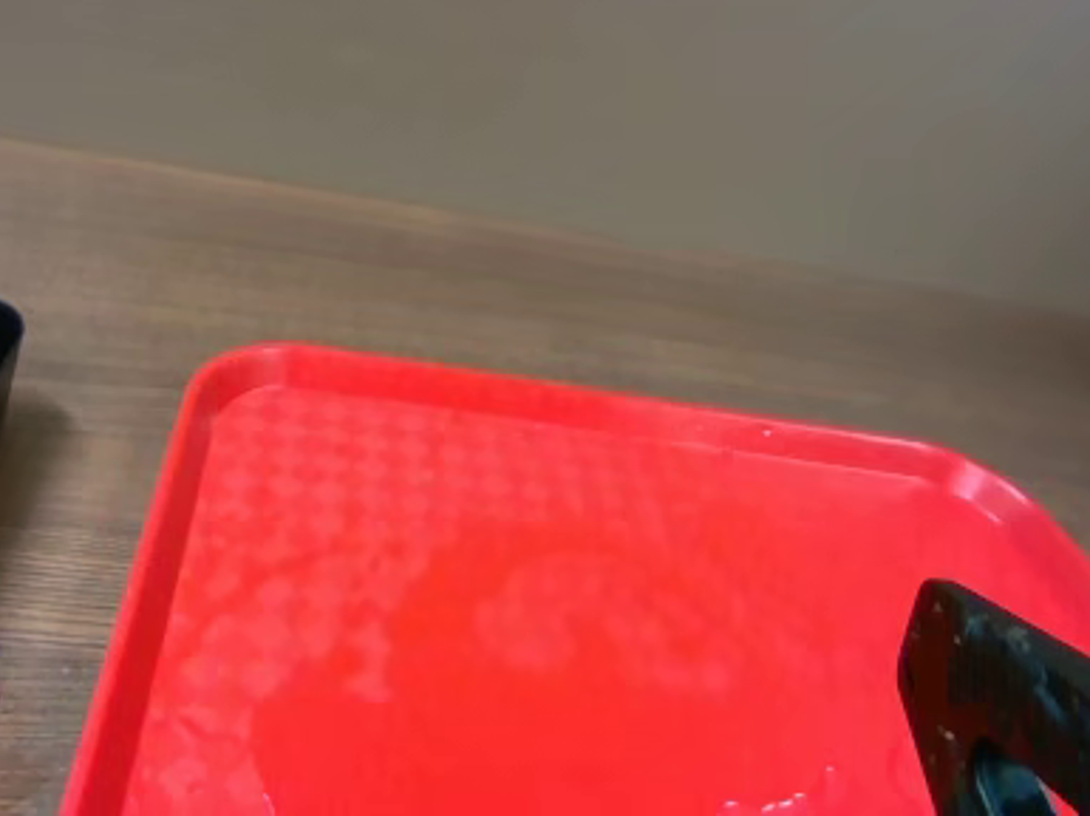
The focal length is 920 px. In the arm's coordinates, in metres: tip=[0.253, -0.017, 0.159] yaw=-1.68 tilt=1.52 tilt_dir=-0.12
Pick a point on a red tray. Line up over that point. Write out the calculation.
Red tray: at (615, 536)
Spot straight below the gripper: below the picture
Error right in the picture ≈ 0.109 m
Error up in the picture ≈ 0.217 m
Picture right, in the arm's axes = (cos(yaw), sin(yaw)) = (cos(-1.68), sin(-1.68)) = (-0.109, -0.994)
Picture up, in the arm's axes = (-sin(yaw), cos(yaw)) = (0.994, -0.109)
Move = error right · picture right + error up · picture up = 0.109 · (-0.109, -0.994) + 0.217 · (0.994, -0.109) = (0.204, -0.132) m
Target = tip + move = (0.253, -0.017) + (0.204, -0.132) = (0.457, -0.149) m
Length of the move = √(0.204² + (-0.132)²) = 0.243 m
Lined up before the move (within 0.02 m)? 0.243 ≥ 0.02, so no
